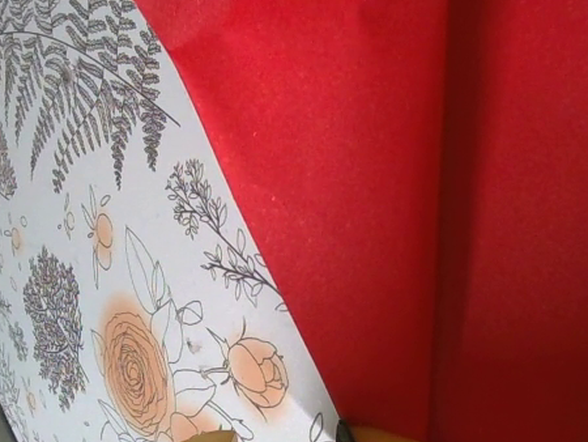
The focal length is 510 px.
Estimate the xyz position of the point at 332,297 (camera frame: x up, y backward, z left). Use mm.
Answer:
(-13, -86, -6)

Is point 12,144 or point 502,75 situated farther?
point 12,144

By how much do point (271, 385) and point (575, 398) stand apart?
6.1 centimetres

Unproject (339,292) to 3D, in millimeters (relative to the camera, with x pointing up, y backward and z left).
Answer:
(-12, -85, -7)

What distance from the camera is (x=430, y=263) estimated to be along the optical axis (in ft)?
0.251

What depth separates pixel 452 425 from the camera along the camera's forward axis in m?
0.077

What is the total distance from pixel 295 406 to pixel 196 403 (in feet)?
0.121

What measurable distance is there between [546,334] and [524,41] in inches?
1.49

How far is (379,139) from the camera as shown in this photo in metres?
0.076

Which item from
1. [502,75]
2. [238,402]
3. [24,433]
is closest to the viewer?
[502,75]

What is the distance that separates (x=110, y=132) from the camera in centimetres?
14.7

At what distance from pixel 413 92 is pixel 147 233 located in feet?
0.292

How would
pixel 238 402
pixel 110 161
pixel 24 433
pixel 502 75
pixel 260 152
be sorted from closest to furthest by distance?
1. pixel 502 75
2. pixel 260 152
3. pixel 238 402
4. pixel 110 161
5. pixel 24 433

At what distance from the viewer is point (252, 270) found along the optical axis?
0.109 metres

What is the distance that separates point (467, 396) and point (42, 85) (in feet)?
0.557

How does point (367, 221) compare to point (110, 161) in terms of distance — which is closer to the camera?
point (367, 221)

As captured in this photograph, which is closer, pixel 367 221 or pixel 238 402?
pixel 367 221

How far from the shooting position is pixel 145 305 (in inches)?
5.60

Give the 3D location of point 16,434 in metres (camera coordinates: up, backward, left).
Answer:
(-0.105, -0.240, 0.137)

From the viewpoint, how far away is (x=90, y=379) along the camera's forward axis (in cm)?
17.3

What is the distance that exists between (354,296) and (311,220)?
0.014m

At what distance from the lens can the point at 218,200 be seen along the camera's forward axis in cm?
11.5

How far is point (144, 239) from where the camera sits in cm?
13.9
